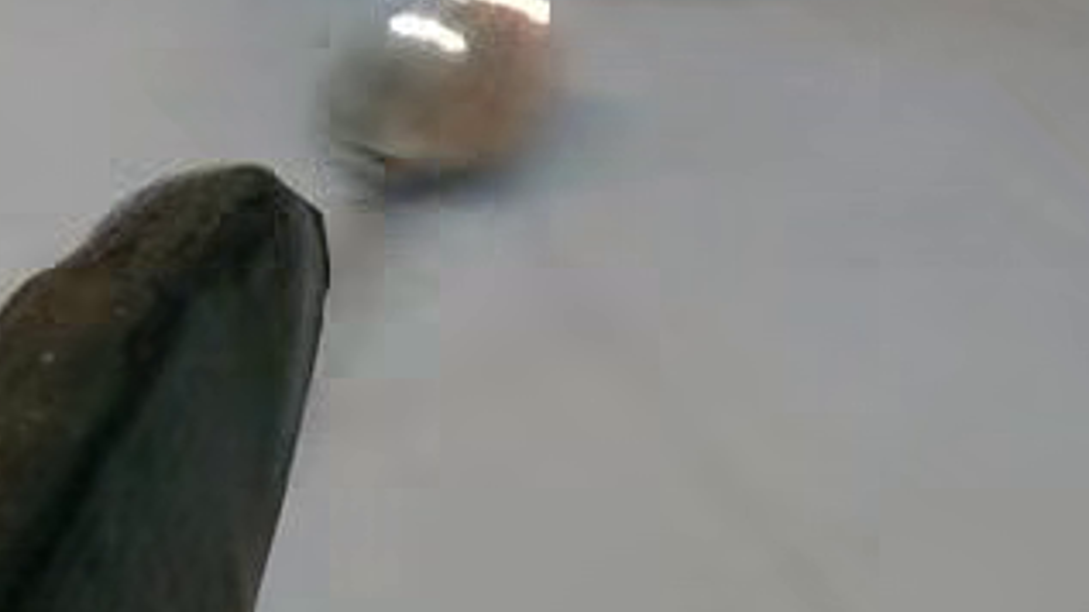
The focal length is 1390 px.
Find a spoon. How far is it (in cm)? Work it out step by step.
Position in the image: (434, 67)
Opposite edges: (331, 79), (551, 79)
Span in the image = 551 − 331 = 220 px
True span ≈ 4.7 cm
Distance from the camera = focal length × true span ÷ span in the image = 1390 × 4.7 ÷ 220 = 29.7 cm
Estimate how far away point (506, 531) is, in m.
0.191
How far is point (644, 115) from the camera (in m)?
0.309
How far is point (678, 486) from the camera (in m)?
0.203
